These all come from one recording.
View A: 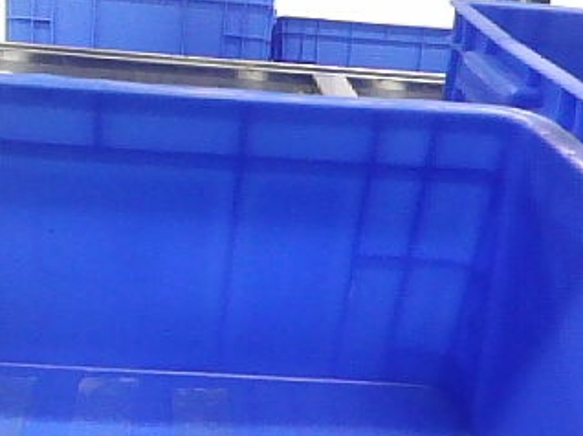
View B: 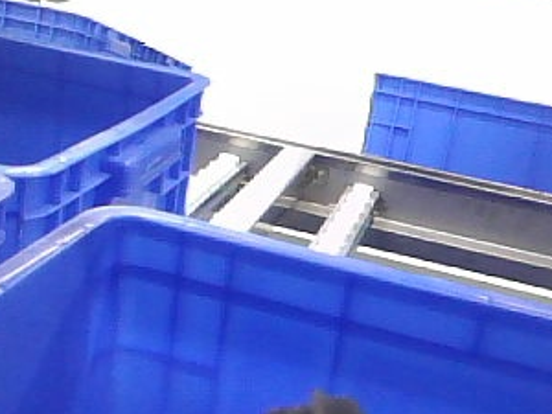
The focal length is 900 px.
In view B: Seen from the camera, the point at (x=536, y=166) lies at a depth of 58.4 inches.
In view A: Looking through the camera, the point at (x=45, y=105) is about 16.4 inches away.
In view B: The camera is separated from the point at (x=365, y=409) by 19.0 inches.
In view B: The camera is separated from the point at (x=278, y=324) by 19.0 inches.
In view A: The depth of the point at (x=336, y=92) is 42.9 inches.
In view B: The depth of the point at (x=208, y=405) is 20.1 inches.
